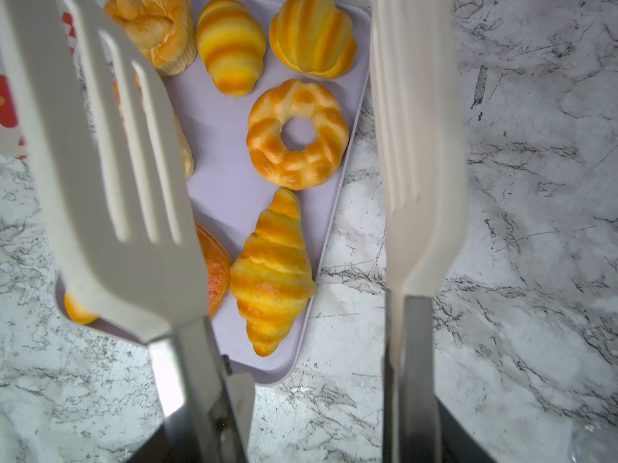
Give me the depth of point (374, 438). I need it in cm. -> 26.7
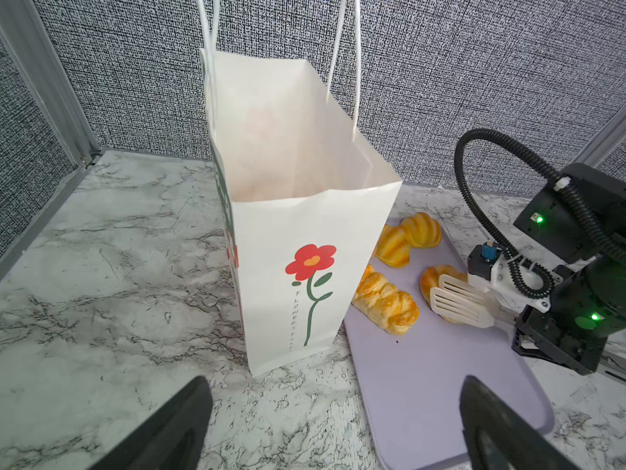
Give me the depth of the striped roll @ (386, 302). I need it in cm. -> 36.2
